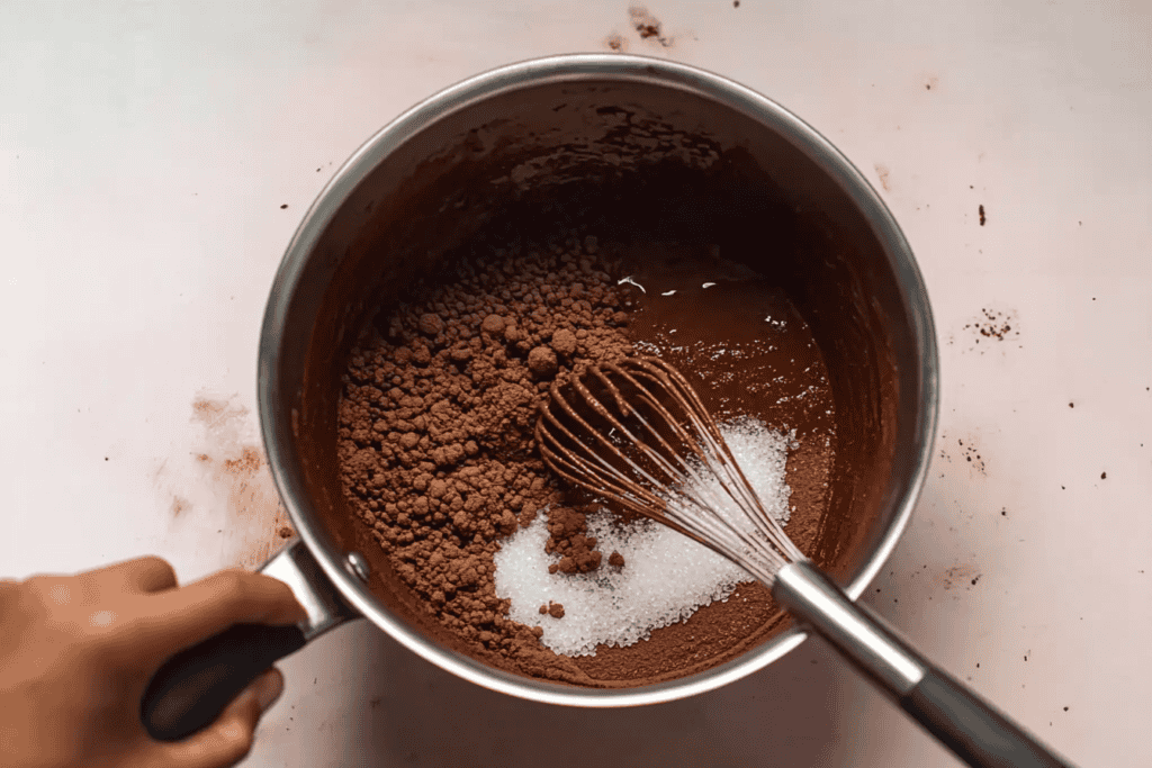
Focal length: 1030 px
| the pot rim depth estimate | 276 mm |
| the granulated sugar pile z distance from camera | 304 mm |
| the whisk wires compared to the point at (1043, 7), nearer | the whisk wires |
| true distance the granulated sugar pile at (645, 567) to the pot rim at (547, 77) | 142 mm |
